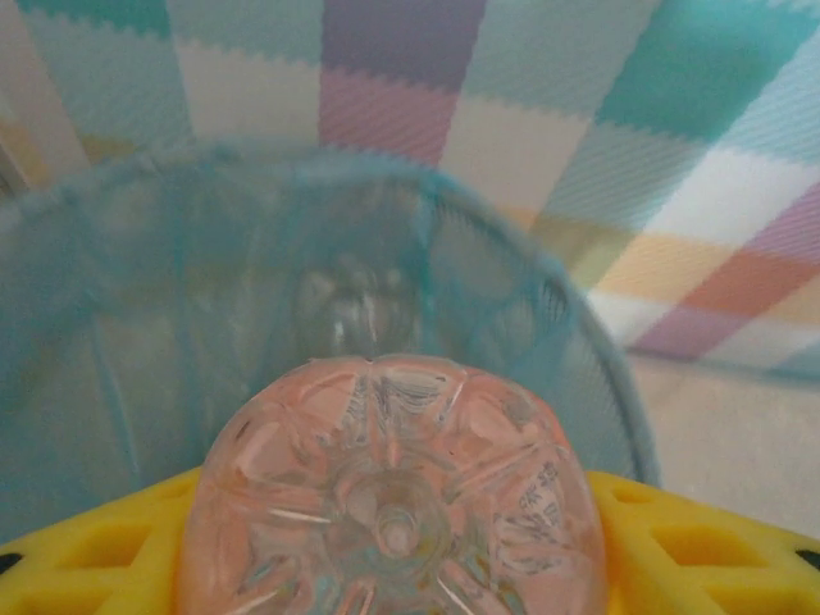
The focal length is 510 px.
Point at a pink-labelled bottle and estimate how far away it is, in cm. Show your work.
Position in the image: (400, 483)
Opposite edges: (199, 484), (586, 484)
Size in the image = 586 - 199 = 387 px
True size ≈ 5.4 cm
Distance = focal length · true size / size in the image = 510 · 5.4 / 387 = 7.1 cm
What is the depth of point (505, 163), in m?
0.36
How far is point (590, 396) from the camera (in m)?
0.20
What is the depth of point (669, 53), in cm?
28.2
